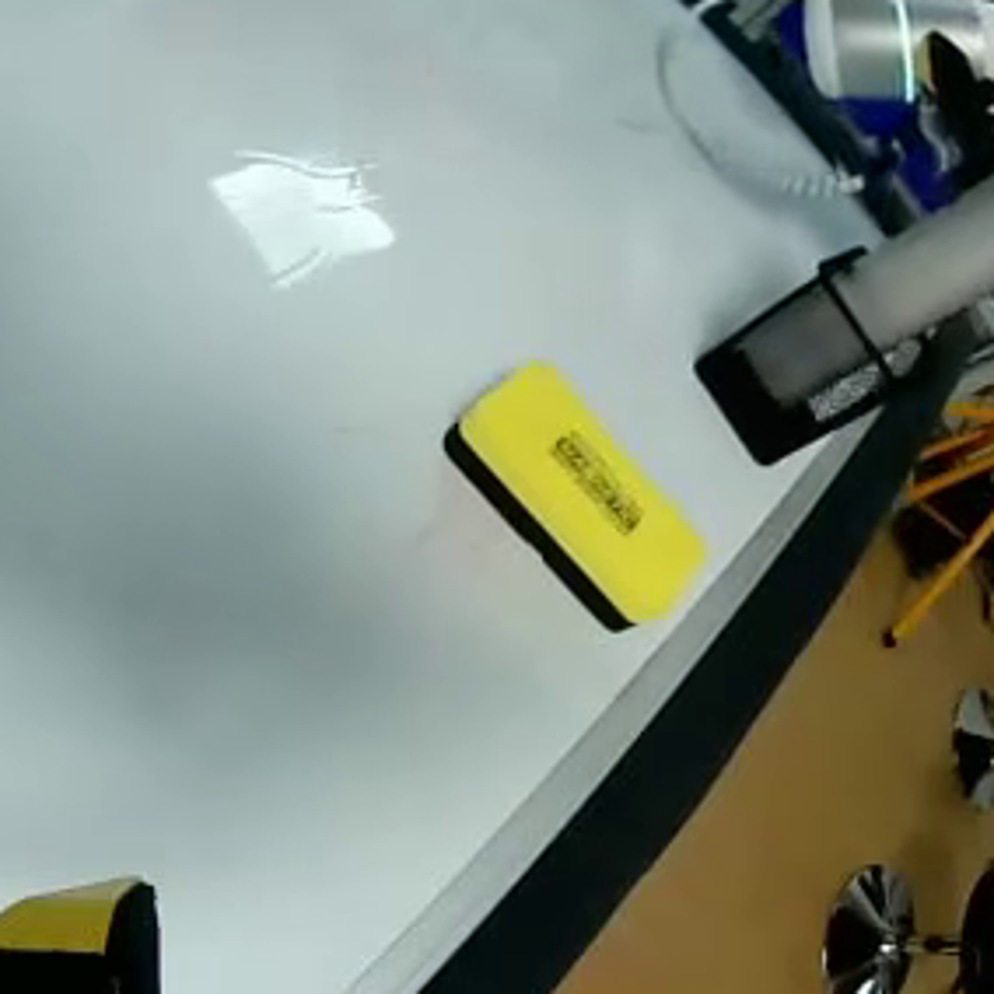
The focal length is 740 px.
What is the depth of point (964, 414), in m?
1.843
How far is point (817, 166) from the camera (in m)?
0.619
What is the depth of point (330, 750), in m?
0.226
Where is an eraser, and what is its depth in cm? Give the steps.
Position in the image: (579, 491)
Edge pixels: (484, 388), (677, 609)
Size in the image = sqrt((677 - 484)**2 + (609 - 388)**2) = 293 px
Real size ~ 11.4 cm
Distance = focal length * real size / size in the image = 740 * 11.4 / 293 = 28.8 cm
